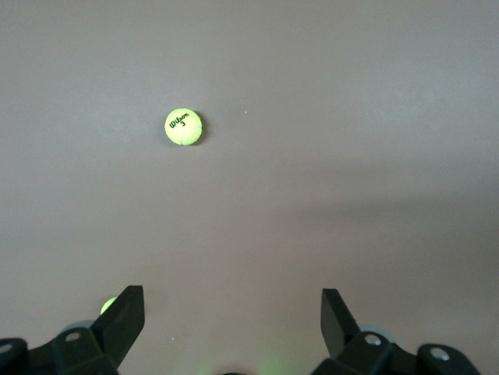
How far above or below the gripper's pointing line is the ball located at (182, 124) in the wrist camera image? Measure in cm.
14.8 cm up
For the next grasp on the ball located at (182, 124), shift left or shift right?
Left
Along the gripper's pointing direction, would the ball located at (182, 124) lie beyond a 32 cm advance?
Yes
